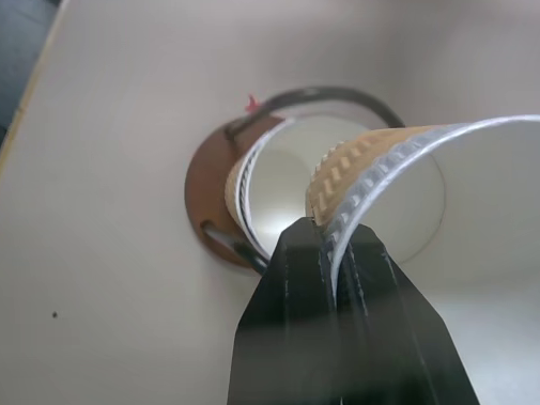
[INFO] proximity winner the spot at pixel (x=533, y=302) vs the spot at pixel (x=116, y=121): The spot at pixel (x=533, y=302).
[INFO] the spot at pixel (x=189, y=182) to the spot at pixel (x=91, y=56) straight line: 4in.
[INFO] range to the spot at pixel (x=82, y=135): 10in.
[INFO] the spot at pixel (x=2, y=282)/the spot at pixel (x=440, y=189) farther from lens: The spot at pixel (x=2, y=282).
